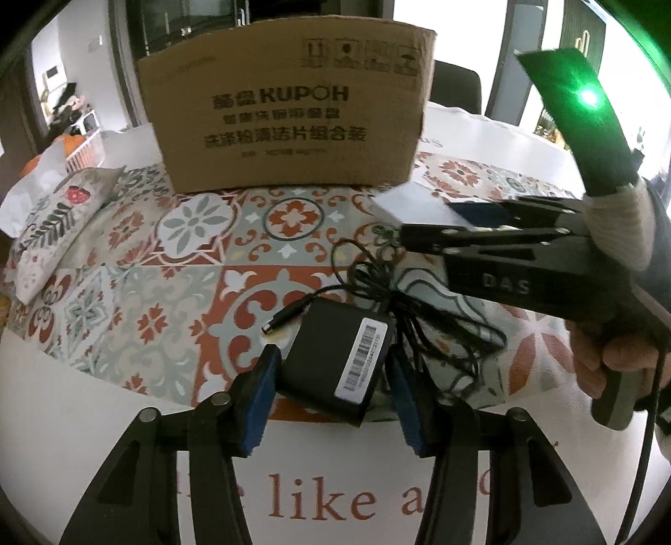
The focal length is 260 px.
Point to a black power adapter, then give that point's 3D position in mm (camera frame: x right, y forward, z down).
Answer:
(337, 364), at (2, 105, 34)

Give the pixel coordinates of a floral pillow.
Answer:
[46,226]

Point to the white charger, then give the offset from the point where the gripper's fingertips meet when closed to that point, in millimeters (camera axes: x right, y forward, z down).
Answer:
(415, 205), offset (61, 45, -93)

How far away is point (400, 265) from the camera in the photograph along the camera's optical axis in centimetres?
17.4

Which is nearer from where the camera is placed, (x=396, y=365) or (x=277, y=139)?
(x=396, y=365)

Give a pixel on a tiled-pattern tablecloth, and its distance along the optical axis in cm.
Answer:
[167, 268], 17.1 cm

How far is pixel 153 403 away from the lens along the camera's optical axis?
0.12 m

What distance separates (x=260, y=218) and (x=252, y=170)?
0.156 feet

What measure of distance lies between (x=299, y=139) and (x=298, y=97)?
0.122 ft

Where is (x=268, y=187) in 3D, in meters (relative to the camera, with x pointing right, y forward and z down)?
(-0.061, 0.225, -0.092)

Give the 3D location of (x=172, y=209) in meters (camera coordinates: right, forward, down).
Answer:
(-0.159, 0.212, -0.075)

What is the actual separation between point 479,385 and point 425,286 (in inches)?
2.94

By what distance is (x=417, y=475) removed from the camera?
100 millimetres

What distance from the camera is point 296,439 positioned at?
0.369 feet

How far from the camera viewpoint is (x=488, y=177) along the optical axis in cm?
25.9

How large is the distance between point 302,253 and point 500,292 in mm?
131

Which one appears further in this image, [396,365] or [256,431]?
[396,365]

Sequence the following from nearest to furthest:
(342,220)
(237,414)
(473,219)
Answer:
(237,414), (473,219), (342,220)

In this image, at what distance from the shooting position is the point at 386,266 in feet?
0.57

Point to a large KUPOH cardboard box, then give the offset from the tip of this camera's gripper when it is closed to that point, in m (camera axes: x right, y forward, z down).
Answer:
(289, 113), offset (-0.032, 0.030, -0.163)

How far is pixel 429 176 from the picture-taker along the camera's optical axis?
24.6cm

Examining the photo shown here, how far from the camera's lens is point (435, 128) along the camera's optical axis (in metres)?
0.34
